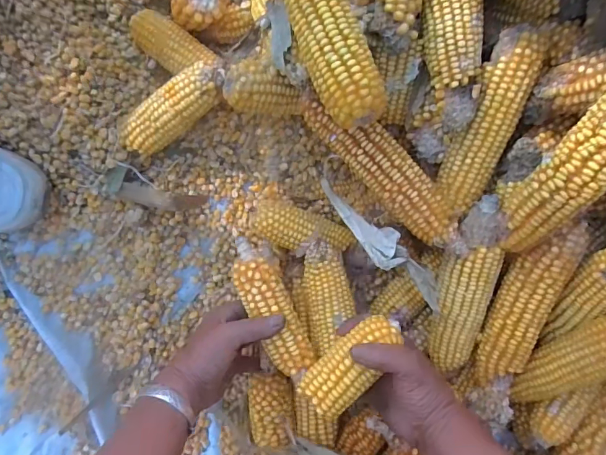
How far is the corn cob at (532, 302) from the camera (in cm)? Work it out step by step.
Endpoints: (573, 222), (486, 384)
True span ~ 17.5 cm
Span in pixels = sqrt((573 - 486)**2 + (384 - 222)**2) = 184 px
Focal length ~ 430 px
Depth = focal length * true span / span in pixels = 430 * 17.5 / 184 = 40.9 cm
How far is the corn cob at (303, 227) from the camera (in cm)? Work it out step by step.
Endpoints: (254, 211), (345, 250)
True span ~ 11.1 cm
Span in pixels = sqrt((345 - 254)**2 + (250 - 211)**2) = 99 px
Depth = focal length * true span / span in pixels = 430 * 11.1 / 99 = 48.2 cm
